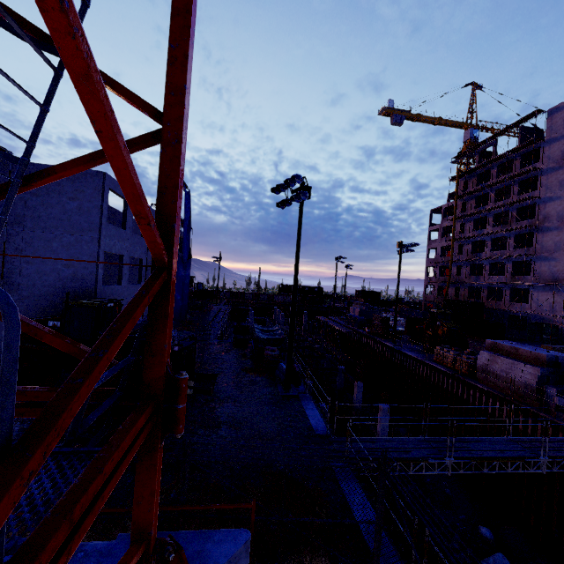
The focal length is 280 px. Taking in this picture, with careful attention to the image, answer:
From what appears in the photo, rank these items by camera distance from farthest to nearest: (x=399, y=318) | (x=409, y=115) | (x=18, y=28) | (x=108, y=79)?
(x=409, y=115) → (x=399, y=318) → (x=108, y=79) → (x=18, y=28)

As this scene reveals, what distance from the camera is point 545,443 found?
11883 mm

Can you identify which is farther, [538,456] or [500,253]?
[500,253]

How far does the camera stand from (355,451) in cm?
1027

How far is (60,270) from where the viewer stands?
16719 mm

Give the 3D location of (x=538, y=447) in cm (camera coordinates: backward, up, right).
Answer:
(-1155, -677, 1049)

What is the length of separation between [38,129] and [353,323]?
41808 millimetres

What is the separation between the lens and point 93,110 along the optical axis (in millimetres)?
1261

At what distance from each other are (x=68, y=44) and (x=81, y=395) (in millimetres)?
1400

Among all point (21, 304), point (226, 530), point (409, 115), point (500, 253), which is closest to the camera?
point (226, 530)

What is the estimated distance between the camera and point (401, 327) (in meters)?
46.0

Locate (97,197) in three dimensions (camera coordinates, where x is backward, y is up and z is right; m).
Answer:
(-16.95, 5.06, -11.10)

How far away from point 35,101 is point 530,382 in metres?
22.5

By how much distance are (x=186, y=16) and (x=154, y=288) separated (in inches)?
94.6

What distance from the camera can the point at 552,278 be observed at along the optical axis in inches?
1447

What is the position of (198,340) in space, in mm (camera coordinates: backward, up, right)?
(-25812, -5364, -7623)

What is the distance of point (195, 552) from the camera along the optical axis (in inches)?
148

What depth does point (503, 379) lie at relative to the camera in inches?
701

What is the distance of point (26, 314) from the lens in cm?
1652

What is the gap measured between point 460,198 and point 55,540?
65226mm

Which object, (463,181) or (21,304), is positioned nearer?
(21,304)

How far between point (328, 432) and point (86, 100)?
41.4 ft

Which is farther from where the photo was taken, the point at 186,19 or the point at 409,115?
the point at 409,115
